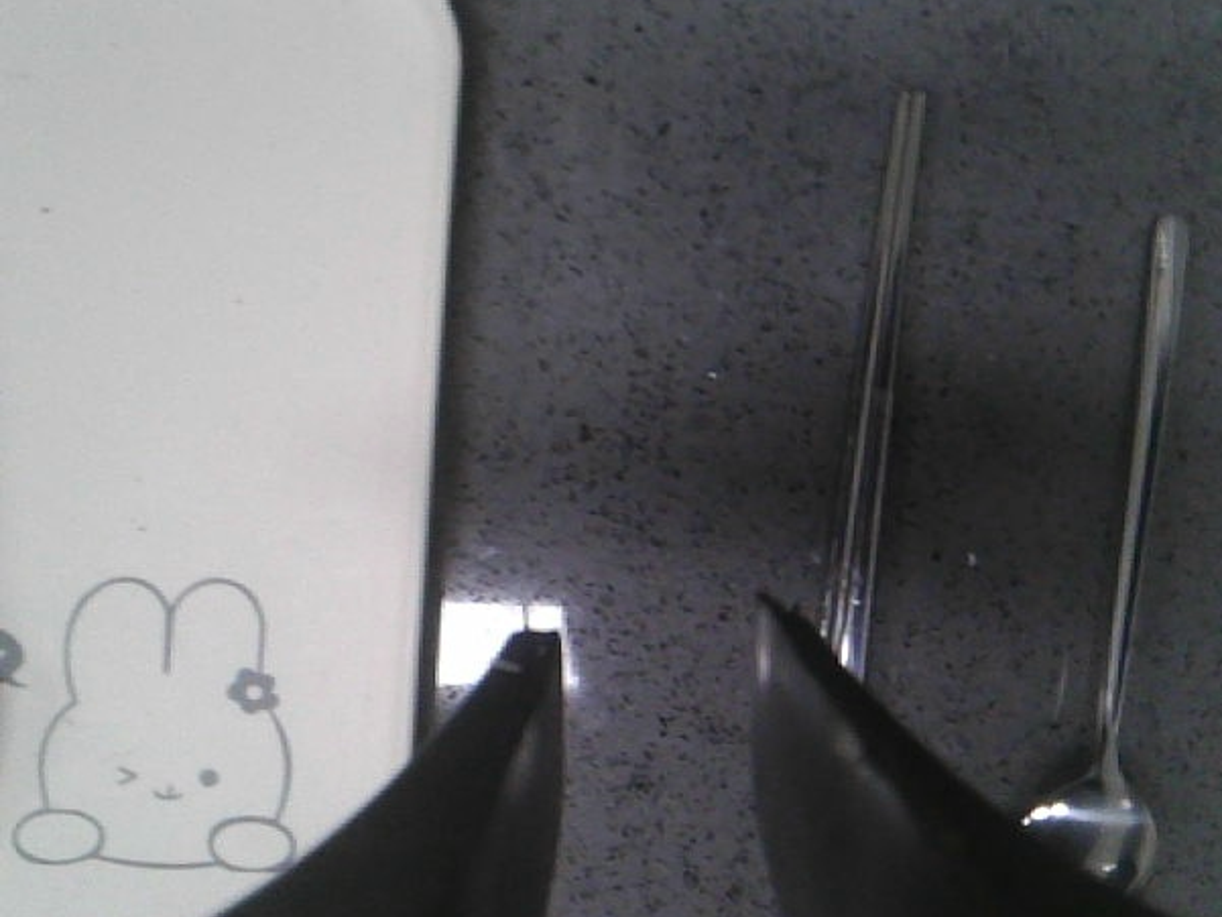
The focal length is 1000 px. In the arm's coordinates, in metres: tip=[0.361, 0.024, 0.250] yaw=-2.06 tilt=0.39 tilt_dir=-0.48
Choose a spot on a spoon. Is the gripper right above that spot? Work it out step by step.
Spoon: pixel (1090, 820)
Going straight down, the gripper lands at: (668, 570)
Offset right in the picture ≈ 0.105 m
Offset up in the picture ≈ -0.065 m
Picture right, in the arm's axes = (cos(yaw), sin(yaw)) = (cos(-2.06), sin(-2.06)) = (-0.470, -0.883)
Picture up, in the arm's axes = (-sin(yaw), cos(yaw)) = (0.883, -0.470)
Move = offset right × picture right + offset up × picture up = 0.105 × (-0.470, -0.883) + (-0.065) × (0.883, -0.470) = (-0.107, -0.062) m
Target = tip + move = (0.361, 0.024) + (-0.107, -0.062) = (0.254, -0.038) m
Length of the move = √((-0.107)² + (-0.062)²) = 0.124 m
Lined up (within 0.02 m)? 0.124 ≥ 0.02, so no
